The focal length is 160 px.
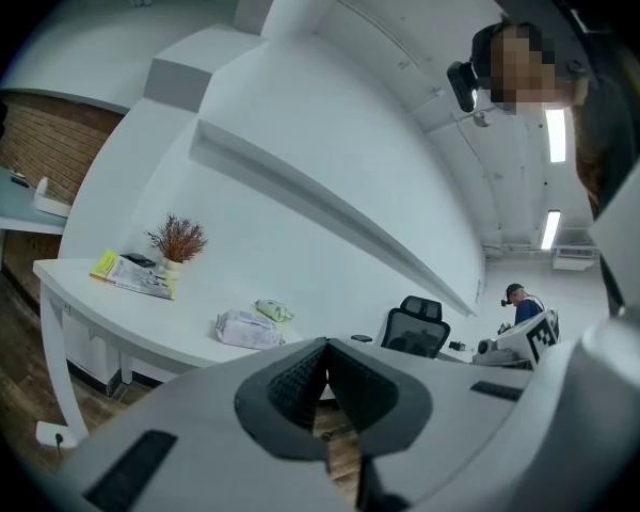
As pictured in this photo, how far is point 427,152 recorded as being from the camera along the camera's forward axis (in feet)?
5.31

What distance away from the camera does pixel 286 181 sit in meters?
0.96

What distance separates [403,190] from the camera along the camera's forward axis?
129.9cm

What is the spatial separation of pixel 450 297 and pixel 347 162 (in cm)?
268.4

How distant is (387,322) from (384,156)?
4.877 ft

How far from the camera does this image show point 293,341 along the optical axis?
528 mm

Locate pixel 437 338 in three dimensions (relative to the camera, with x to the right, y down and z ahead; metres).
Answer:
(0.939, 0.665, 1.020)

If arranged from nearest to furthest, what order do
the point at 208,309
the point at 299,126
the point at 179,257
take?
1. the point at 208,309
2. the point at 179,257
3. the point at 299,126

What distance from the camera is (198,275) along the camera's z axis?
0.73m

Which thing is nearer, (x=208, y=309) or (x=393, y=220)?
(x=208, y=309)

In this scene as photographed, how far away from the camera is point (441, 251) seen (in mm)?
1688

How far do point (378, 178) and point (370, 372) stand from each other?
51.98 inches

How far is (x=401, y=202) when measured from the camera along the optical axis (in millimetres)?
1274

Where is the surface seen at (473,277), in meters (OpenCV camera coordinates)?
(3.243, 0.460, 2.596)

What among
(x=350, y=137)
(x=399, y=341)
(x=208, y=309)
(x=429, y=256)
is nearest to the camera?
(x=208, y=309)

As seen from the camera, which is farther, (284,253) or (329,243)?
(329,243)

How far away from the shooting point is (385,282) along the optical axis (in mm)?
1398

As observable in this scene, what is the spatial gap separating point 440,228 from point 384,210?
110.8 centimetres

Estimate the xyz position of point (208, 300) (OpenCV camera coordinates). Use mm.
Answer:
(-454, 179, 571)

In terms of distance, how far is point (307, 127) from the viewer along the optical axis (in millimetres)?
847

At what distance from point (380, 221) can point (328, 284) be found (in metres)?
0.60

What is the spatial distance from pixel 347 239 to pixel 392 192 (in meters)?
0.56

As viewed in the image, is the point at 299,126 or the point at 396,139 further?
the point at 396,139
